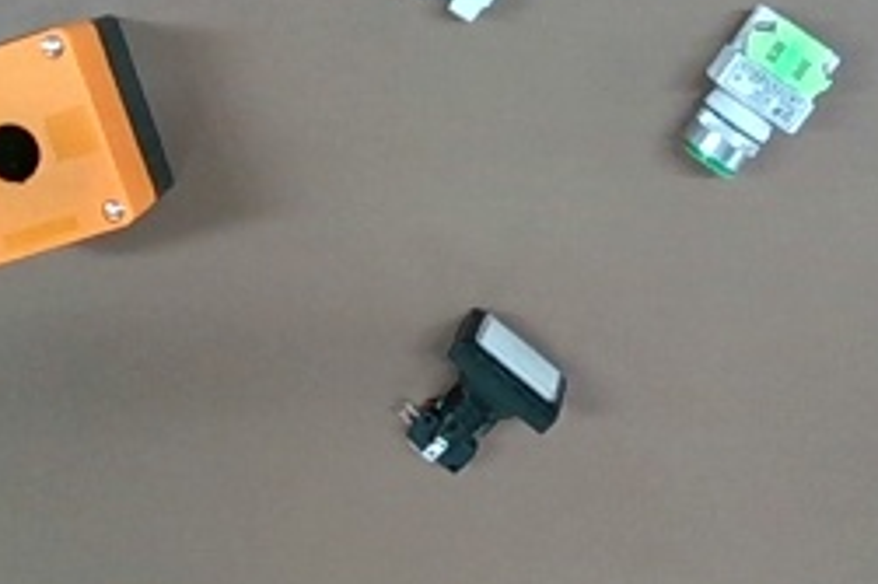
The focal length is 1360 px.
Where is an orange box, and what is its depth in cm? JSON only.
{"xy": [33, 134], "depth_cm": 49.1}
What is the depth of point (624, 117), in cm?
54.7
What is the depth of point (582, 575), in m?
0.582
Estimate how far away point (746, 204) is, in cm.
55.1
